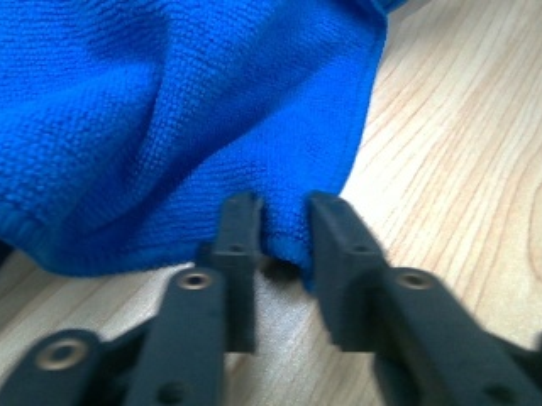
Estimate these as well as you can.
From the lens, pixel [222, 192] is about 99 mm away.
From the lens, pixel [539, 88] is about 159 mm away.
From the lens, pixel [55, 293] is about 104 mm away.
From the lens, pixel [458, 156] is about 139 mm away.
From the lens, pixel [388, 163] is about 136 mm away.
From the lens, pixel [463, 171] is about 135 mm away.
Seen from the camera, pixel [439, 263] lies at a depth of 116 mm.
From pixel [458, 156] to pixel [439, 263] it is 45 mm.
